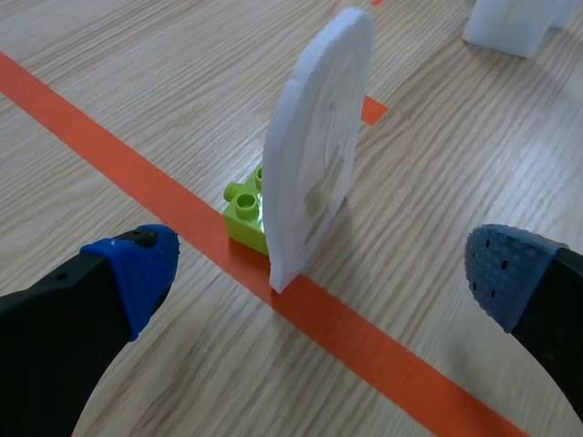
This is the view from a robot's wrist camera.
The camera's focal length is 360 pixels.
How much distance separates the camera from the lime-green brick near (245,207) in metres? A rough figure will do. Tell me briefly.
Seen from the camera, the lime-green brick near (245,207) lies at a depth of 0.15 m.
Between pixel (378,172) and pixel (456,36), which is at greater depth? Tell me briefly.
Of the pair pixel (378,172) and pixel (456,36), the one farther out is pixel (456,36).
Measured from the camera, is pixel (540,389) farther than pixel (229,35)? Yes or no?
No.
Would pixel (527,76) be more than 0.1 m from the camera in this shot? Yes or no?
Yes.
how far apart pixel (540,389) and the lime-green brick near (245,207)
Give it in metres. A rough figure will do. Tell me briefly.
Between pixel (540,389) and the lime-green brick near (245,207), the distance is 0.13 m.
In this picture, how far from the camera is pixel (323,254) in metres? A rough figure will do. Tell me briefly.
Pixel (323,254) is at a depth of 0.16 m.
